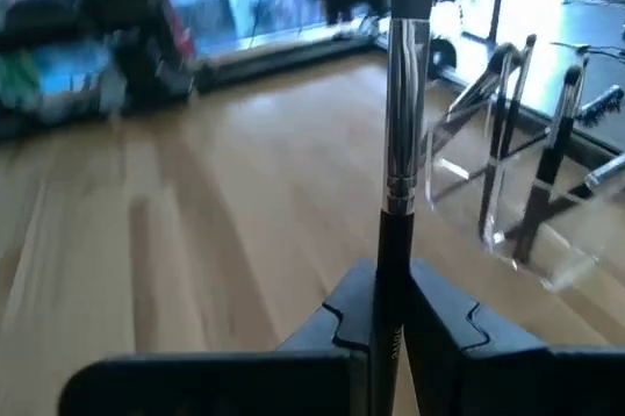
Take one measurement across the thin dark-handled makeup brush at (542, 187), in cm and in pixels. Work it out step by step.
True size ≈ 13.8 cm
Edge pixels: (520, 263), (579, 66)
Apparent size = √((579 − 520)² + (263 − 66)²) = 206 px
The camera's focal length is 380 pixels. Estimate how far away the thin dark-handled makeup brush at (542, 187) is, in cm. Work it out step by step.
Depth = focal length × true size / apparent size = 380 × 13.8 / 206 = 25.5 cm
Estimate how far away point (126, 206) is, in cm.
36.8
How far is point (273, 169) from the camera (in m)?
0.40
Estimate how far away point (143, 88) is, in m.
0.53
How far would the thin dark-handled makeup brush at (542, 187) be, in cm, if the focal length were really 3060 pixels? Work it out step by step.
Depth = focal length × true size / apparent size = 3060 × 13.8 / 206 = 205.0 cm
